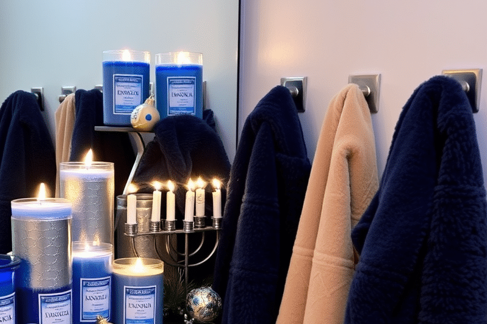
depth of the white pillar candle at (x=90, y=198) (feet)	5.4
camera depth of the beige plush towel at (x=320, y=291) (feet)	5.2
